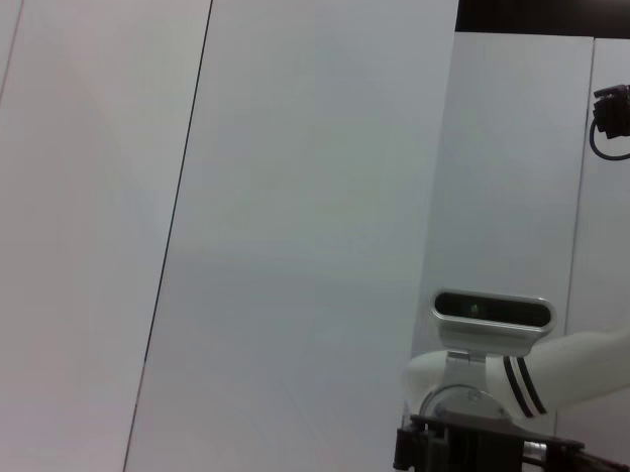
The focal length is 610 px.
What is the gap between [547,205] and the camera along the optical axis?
120.8 cm

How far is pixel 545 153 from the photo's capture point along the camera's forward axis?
1238 mm

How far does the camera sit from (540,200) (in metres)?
1.212

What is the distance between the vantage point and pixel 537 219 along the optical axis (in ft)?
3.945

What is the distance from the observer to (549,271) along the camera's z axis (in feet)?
3.838

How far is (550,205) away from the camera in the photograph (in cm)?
120.7
